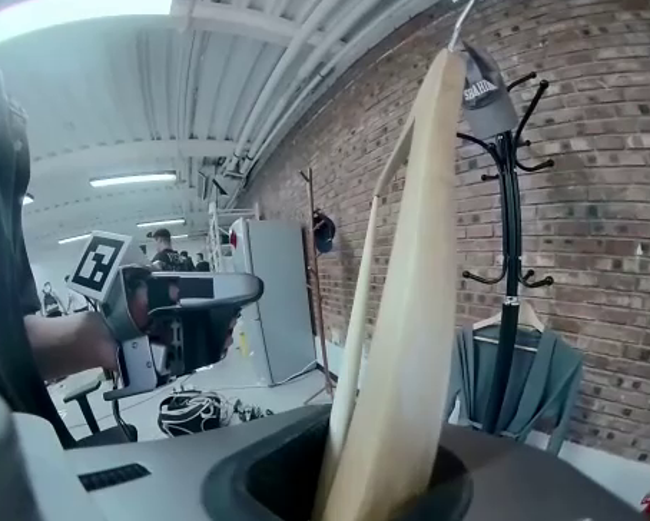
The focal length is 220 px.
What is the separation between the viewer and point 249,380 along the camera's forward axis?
193.3 centimetres

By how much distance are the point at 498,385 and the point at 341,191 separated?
149.0 cm

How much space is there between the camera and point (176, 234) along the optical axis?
15.551ft

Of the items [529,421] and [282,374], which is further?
[282,374]

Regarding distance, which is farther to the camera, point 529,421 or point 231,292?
point 529,421

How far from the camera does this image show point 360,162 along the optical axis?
1398 mm

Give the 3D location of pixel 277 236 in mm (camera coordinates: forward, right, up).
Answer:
(1908, -419, 210)

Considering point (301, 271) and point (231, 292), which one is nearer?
point (231, 292)

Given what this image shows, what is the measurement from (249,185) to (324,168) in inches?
93.43

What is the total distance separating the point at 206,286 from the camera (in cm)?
19.0

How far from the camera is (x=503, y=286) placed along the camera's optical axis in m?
0.72

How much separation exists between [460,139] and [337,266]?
119.1cm

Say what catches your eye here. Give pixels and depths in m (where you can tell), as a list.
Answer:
- grey garment (513, 378): 0.495 m
- cap (484, 85)

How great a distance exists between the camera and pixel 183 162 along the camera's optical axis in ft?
9.87

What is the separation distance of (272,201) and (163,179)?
5.525 feet

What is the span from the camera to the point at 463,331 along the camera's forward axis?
67.3cm

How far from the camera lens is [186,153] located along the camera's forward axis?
99.84 inches

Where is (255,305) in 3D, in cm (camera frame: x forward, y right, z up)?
(176.0, -58.7, -36.6)
